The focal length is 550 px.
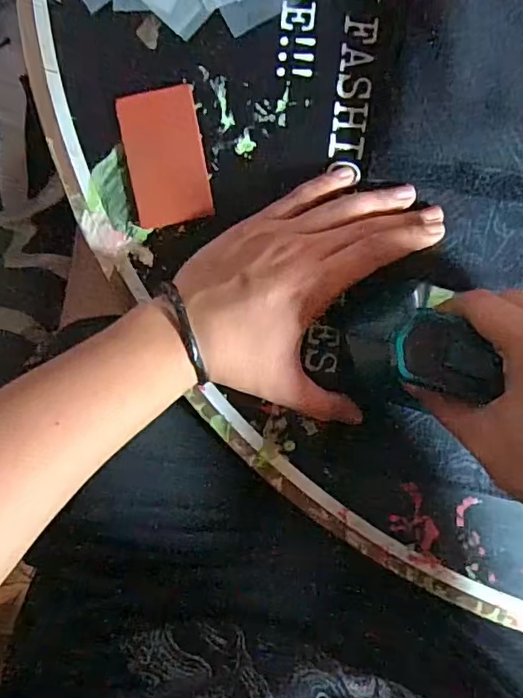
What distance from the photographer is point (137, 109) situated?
0.366m

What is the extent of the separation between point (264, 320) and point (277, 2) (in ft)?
0.684

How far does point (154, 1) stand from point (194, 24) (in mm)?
32

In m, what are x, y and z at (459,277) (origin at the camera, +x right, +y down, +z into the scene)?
(0.129, -0.047, 0.360)

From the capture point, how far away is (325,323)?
36.9 centimetres

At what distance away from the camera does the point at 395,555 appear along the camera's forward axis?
37.6 cm

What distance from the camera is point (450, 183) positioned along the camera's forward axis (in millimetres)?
348

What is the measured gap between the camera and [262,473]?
382mm

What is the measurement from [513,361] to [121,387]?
0.653ft

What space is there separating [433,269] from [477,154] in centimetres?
7.4

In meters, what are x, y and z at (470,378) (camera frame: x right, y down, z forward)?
(0.106, 0.015, 0.280)

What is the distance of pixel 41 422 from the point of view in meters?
0.275

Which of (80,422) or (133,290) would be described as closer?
(80,422)

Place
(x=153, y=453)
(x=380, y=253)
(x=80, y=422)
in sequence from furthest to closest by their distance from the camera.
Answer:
(x=153, y=453) → (x=380, y=253) → (x=80, y=422)

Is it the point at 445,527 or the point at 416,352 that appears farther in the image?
the point at 445,527

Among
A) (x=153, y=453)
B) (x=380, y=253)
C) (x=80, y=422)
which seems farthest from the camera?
(x=153, y=453)

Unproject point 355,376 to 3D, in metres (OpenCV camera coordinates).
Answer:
(0.063, 0.018, 0.373)

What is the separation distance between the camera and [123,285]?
38.6 cm

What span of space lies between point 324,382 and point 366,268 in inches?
3.43

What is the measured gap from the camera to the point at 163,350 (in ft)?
1.042

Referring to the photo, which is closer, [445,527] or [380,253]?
[380,253]

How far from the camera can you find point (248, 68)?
1.188ft

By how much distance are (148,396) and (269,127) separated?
194 mm
